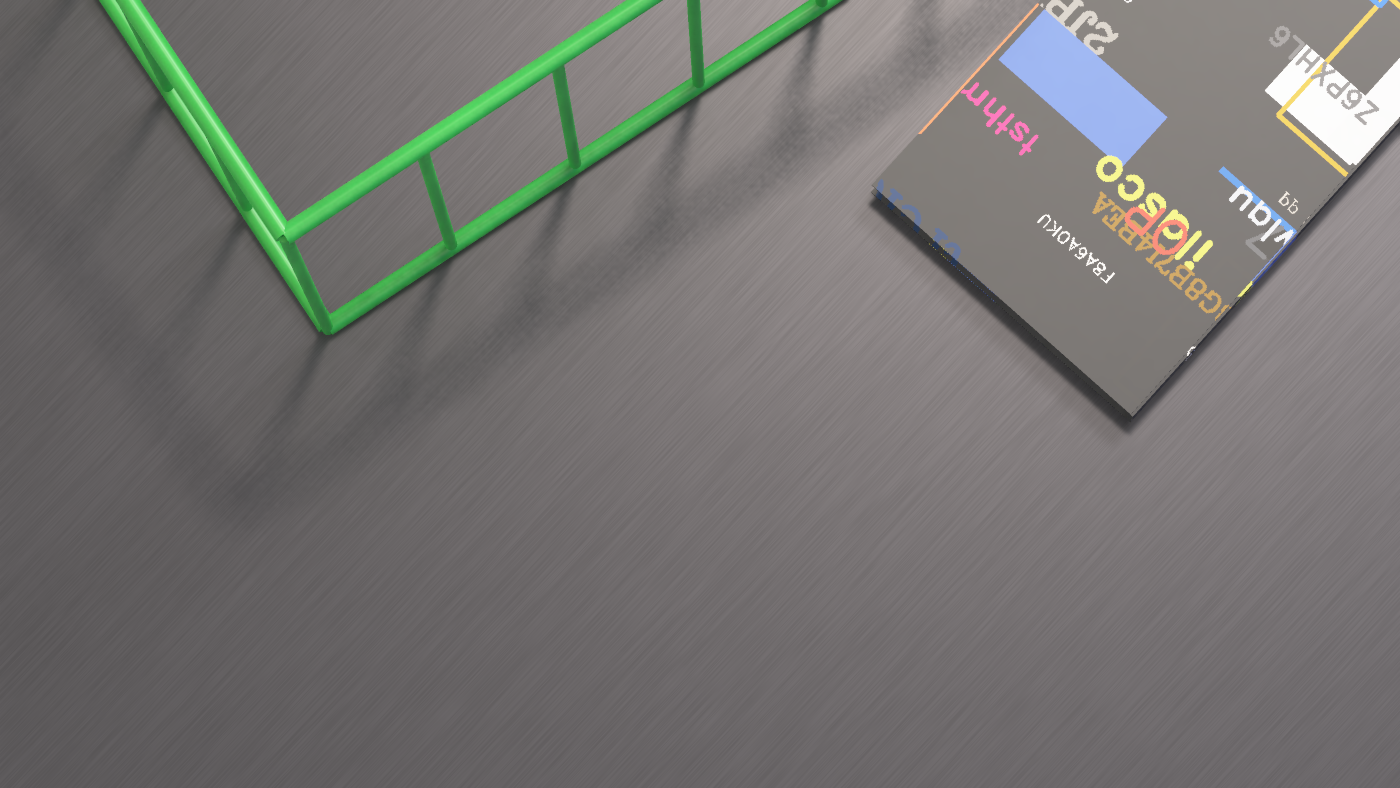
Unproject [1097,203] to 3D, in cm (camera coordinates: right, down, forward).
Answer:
(13.6, -6.5, 211.4)

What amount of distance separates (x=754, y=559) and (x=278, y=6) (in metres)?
0.26

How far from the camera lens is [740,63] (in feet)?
6.99

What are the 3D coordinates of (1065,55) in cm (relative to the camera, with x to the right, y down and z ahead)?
(12.6, -11.7, 212.2)

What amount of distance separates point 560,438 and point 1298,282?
10.23 inches

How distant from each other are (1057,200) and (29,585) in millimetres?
377

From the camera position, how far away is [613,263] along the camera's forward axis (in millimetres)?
2128

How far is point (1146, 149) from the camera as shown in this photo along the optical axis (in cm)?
211.7

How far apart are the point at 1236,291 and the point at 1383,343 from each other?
56 mm

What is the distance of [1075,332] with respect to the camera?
6.915 feet

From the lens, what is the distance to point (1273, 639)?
2.11m

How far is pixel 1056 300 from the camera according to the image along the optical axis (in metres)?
2.11

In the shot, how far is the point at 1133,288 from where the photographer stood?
2.11 m

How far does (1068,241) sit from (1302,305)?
0.278ft

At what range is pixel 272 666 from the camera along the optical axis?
211.0 centimetres

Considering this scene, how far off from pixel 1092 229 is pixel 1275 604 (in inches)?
5.62

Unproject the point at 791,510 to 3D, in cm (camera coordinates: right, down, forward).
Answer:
(3.1, 4.0, 211.5)

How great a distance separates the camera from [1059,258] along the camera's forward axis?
2.11 m
